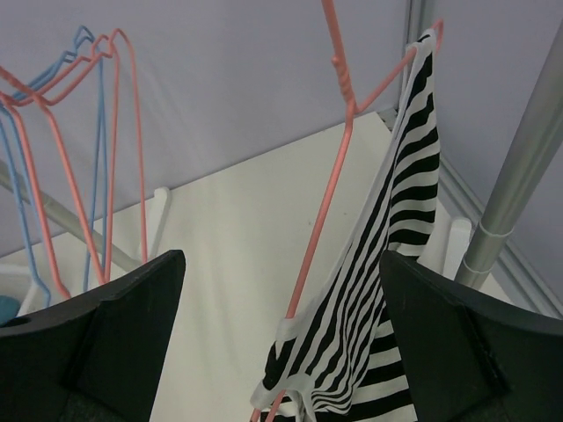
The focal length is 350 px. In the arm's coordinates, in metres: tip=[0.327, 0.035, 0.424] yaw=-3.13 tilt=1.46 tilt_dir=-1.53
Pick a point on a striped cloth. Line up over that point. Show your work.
Striped cloth: pixel (335, 358)
Going straight down, the gripper lands at: (312, 316)
Error right in the image ≈ 0.003 m
Error up in the image ≈ -0.007 m
Image right, in the arm's axes = (cos(yaw), sin(yaw)) = (cos(-3.13), sin(-3.13)) = (-1.000, -0.012)
Image up, in the arm's axes = (-sin(yaw), cos(yaw)) = (0.012, -1.000)
Move = error right * image right + error up * image up = 0.003 * (-1.000, -0.012) + (-0.007) * (0.012, -1.000) = (-0.003, 0.007) m
Goal = tip + move = (0.327, 0.035) + (-0.003, 0.007) = (0.324, 0.042) m
Length of the move = sqrt((-0.003)^2 + 0.007^2) = 0.008 m
Lined up already (within 0.02 m)? 0.008 < 0.02, so yes
